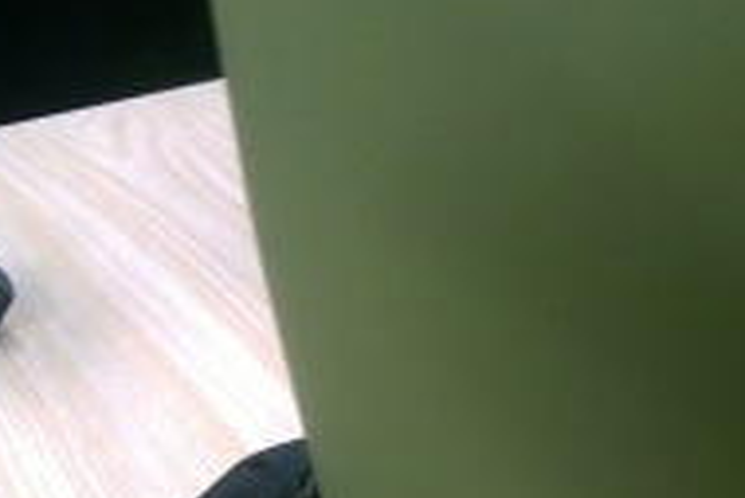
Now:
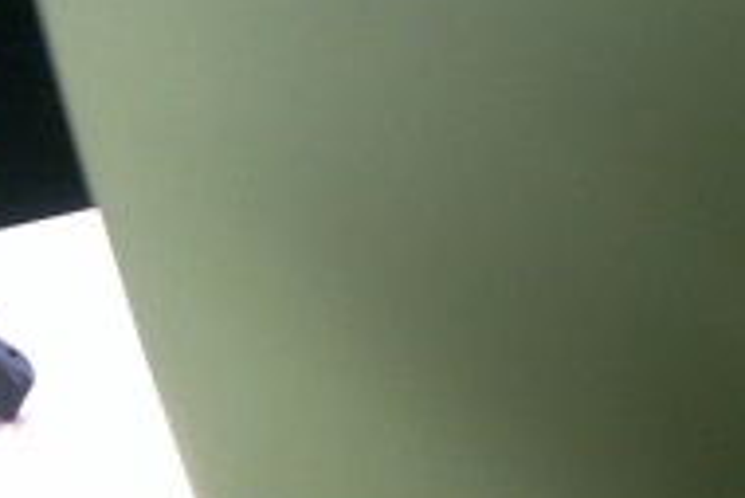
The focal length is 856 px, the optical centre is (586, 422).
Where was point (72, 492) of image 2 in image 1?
[64, 406]
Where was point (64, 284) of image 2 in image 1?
[30, 196]
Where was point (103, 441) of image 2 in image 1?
[89, 356]
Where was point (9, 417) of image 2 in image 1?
out of view
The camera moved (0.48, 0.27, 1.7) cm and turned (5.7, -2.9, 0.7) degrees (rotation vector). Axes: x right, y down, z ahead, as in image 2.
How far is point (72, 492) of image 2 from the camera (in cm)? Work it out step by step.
Match in image 1: (64, 406)
Lens distortion: small
Without the rotation = (64, 406) rotated by (-5.7, 2.9, -0.7) degrees = (120, 497)
Disparity in x = 120 − 72 = 48 px
Pixels from centre = 120 − 586 = -466 px
Depth = (focal length × move right − pixels from centre × move ahead) / disparity = (856 × 0.48 − (-466) × 1.7) / 48 = (410.88 − (-792.2)) / 48 = 1203.08 / 48 = 25.1 cm
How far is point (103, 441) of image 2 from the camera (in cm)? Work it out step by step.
Match in image 1: (89, 356)
Lens distortion: small
Without the rotation = (89, 356) rotated by (-5.7, 2.9, -0.7) degrees = (146, 448)
Disparity in x = 146 − 103 = 43 px
Pixels from centre = 146 − 586 = -440 px
Depth = (focal length × move right − pixels from centre × move ahead) / disparity = (856 × 0.48 − (-440) × 1.7) / 43 = (410.88 − (-748)) / 43 = 1158.88 / 43 = 27.0 cm
